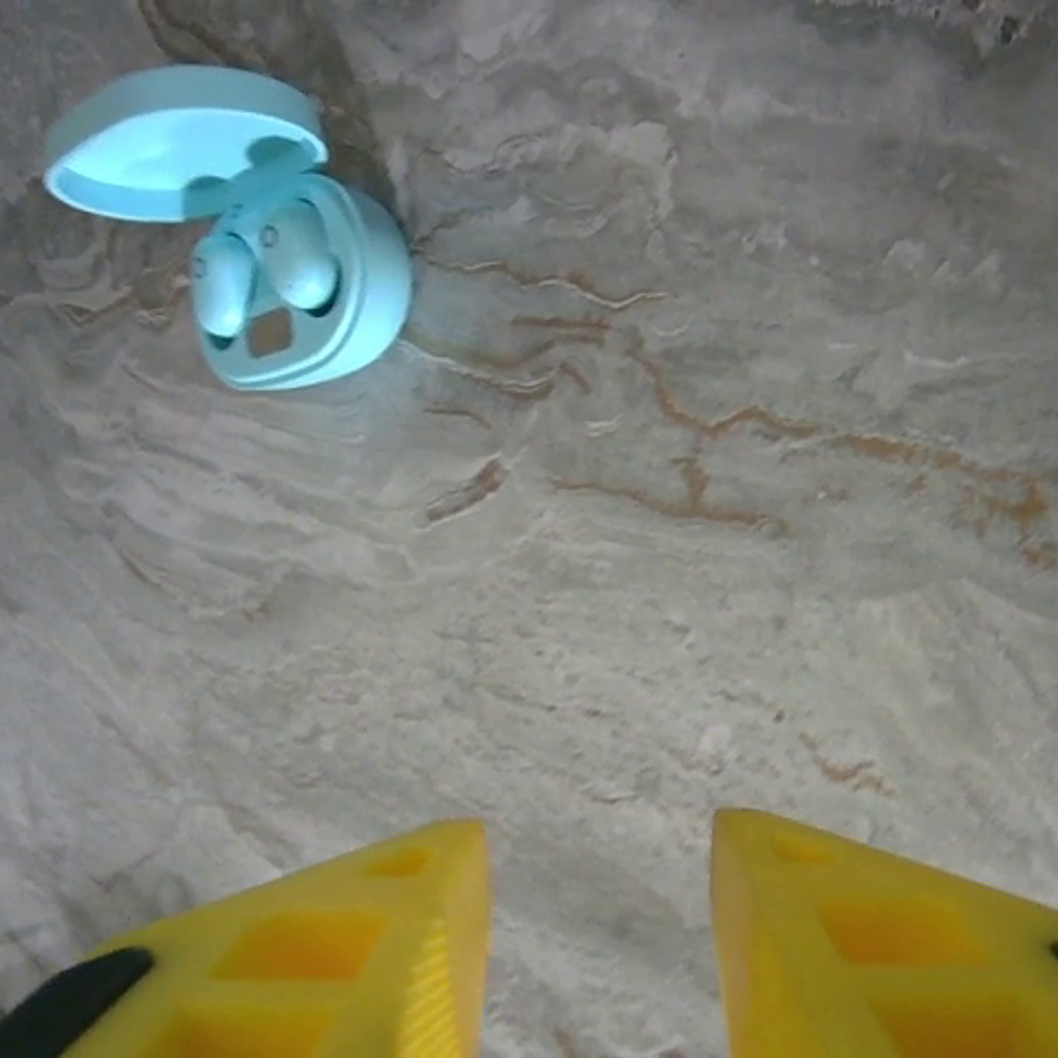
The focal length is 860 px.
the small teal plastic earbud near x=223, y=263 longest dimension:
2.1 cm
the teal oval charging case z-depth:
16.4 cm
